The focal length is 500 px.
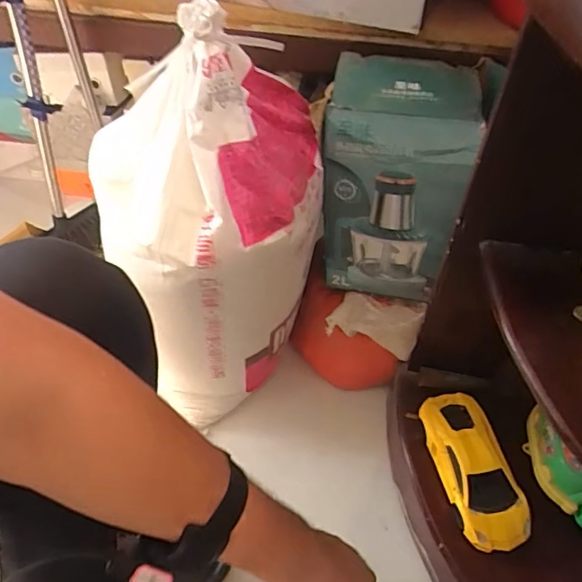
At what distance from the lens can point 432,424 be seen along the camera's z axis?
659mm

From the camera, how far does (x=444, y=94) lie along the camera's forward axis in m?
0.615

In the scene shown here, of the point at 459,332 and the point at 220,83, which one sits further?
the point at 459,332

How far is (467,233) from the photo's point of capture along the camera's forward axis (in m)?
0.731

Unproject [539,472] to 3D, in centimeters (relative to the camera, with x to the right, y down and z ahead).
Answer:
(29.7, 21.7, 60.1)

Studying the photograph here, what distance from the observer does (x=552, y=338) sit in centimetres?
47.1

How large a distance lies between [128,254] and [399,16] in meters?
0.494

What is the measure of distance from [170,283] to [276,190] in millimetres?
154

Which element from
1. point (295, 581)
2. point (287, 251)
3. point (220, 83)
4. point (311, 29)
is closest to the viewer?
point (295, 581)

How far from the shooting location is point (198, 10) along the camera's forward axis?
48.3cm

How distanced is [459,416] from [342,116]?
1.332ft

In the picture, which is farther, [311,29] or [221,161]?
[311,29]

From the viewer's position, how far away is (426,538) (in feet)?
2.154

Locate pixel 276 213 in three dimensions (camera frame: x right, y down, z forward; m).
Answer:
(-0.015, -0.084, 0.544)

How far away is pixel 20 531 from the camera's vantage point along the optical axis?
45.5 centimetres

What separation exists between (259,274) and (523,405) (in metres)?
0.386

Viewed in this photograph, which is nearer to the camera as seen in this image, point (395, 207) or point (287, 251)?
point (287, 251)

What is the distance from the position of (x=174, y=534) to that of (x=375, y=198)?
453mm

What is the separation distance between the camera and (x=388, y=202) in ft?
2.101

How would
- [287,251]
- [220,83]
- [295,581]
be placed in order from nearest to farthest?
1. [295,581]
2. [220,83]
3. [287,251]

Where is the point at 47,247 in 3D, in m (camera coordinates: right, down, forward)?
(-0.197, -0.036, 0.409)

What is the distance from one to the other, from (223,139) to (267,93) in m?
0.134

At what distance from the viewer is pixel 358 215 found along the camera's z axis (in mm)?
671
